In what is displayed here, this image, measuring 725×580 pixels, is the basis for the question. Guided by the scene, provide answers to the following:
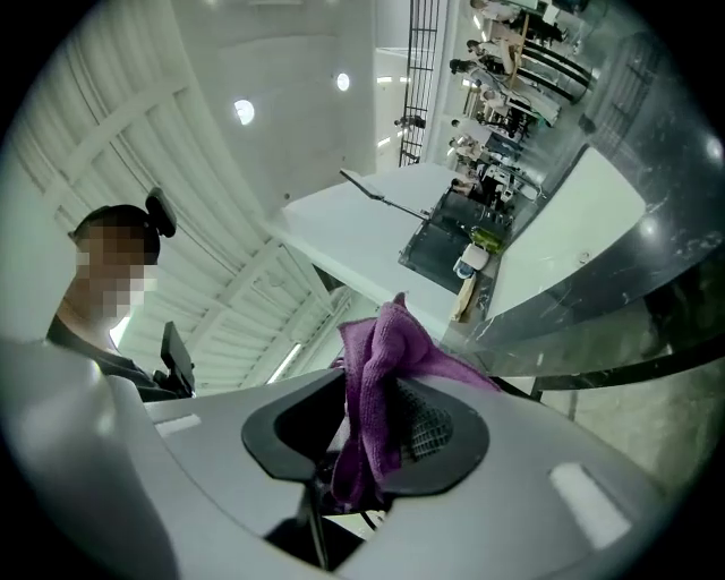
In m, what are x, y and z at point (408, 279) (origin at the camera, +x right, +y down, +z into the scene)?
(0.304, -0.056, 1.171)

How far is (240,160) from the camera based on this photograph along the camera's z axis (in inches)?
39.70

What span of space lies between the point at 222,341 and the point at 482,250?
9.904ft

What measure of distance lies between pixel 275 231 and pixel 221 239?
1.956 ft

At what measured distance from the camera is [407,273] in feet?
3.92

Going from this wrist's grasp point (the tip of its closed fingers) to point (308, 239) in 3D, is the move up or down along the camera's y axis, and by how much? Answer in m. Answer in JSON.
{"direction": "up", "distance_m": 0.453}

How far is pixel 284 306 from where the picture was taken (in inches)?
117.08

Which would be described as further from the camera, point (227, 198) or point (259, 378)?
point (259, 378)

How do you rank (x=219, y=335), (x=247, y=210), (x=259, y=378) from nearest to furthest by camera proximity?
1. (x=247, y=210)
2. (x=219, y=335)
3. (x=259, y=378)

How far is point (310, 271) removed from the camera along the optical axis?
270.9 cm

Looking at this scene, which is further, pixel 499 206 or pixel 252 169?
pixel 499 206

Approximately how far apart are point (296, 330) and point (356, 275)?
2668mm

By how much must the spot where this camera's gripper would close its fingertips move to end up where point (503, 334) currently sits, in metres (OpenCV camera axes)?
(0.277, 0.039, 0.168)

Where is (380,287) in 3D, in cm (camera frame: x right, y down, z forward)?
(10.5, -0.1, 115.8)

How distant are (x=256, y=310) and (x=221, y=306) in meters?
0.83

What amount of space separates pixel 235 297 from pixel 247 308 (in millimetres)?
551

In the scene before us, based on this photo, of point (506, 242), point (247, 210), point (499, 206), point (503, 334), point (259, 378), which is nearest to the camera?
point (503, 334)

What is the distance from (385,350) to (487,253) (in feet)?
2.37

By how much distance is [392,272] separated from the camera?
1.20 meters

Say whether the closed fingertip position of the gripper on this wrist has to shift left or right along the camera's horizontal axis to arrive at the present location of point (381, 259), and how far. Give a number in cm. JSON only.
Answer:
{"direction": "right", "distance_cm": 13.0}

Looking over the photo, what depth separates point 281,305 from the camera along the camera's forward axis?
288.1 centimetres

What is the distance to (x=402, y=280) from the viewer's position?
1.17 m

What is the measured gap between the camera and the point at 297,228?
1.45 m

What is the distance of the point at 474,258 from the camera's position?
0.63 meters

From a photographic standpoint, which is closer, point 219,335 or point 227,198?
point 227,198

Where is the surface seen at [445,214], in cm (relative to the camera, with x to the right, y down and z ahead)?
(94.1, -84.3, 180.2)

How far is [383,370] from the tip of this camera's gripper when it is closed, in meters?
0.03
